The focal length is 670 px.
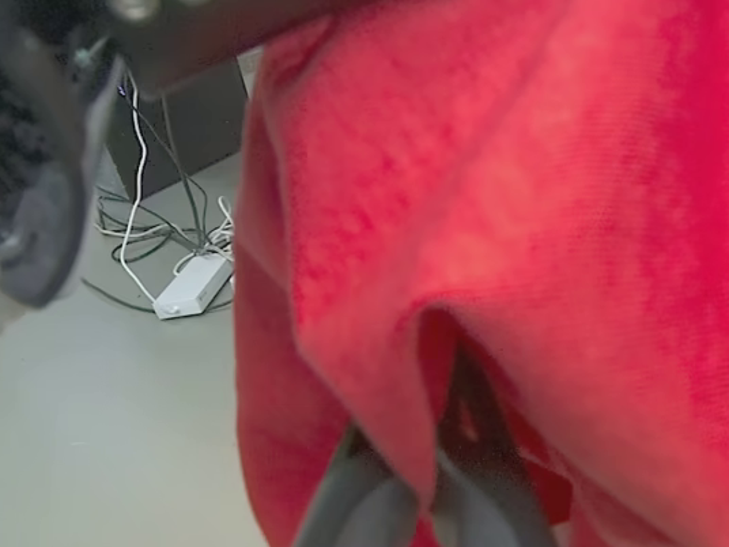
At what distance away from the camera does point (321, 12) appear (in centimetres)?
7.8

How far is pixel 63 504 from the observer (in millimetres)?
859

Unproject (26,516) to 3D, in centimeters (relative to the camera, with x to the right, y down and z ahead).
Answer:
(-42.3, 30.5, 85.2)

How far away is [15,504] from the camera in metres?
0.877

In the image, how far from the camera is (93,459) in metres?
0.926

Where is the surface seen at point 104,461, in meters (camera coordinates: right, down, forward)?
(-0.349, 0.255, 0.915)

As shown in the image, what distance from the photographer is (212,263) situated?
4.406ft

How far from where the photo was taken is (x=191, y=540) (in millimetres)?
751

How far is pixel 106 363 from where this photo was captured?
115.0cm

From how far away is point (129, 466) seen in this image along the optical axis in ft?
2.928

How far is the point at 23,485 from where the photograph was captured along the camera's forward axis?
908 mm

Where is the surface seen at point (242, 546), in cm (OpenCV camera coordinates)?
(-13.4, 29.9, 72.5)
